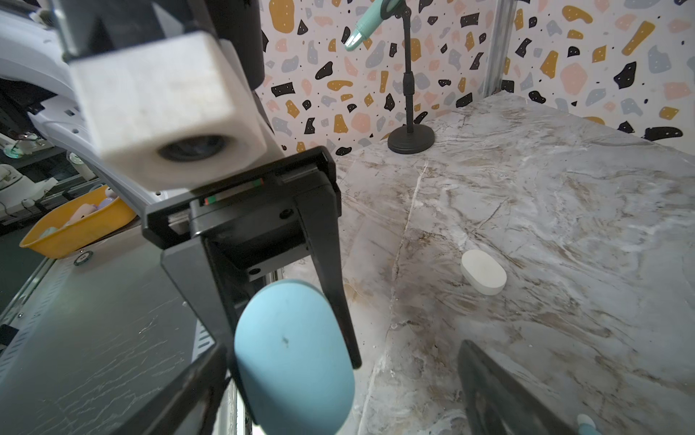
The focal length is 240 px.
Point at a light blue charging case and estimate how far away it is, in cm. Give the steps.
Pixel: (293, 358)
Edges: (240, 377), (345, 345)
Size in the image = sqrt((345 - 240)^2 + (377 - 345)^2) = 110 px
Actual size: about 4.2 cm
Distance = focal length * actual size / size in the image = 240 * 4.2 / 110 = 9.2 cm
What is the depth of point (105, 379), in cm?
35.9
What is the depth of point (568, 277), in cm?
31.5
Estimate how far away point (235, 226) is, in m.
0.12
